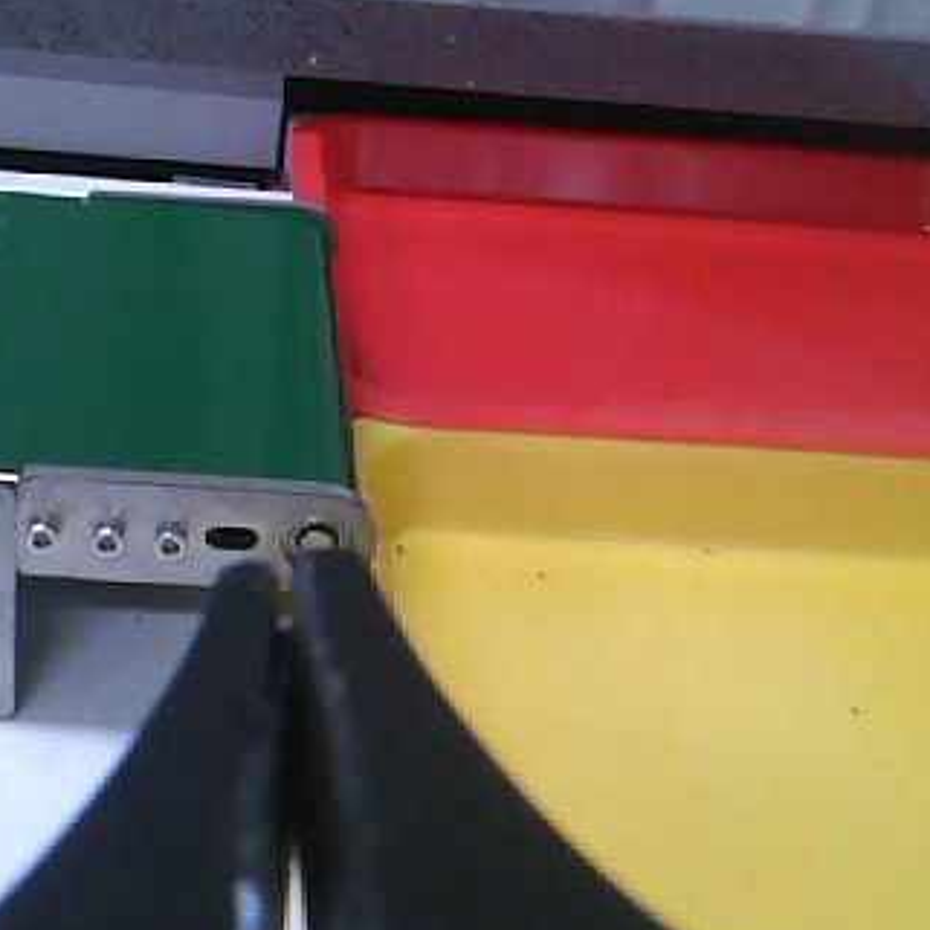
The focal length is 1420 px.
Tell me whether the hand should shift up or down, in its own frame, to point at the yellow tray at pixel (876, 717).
down
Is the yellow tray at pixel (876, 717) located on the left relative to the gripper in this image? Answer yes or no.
No
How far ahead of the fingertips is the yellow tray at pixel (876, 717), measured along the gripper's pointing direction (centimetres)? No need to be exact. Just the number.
21
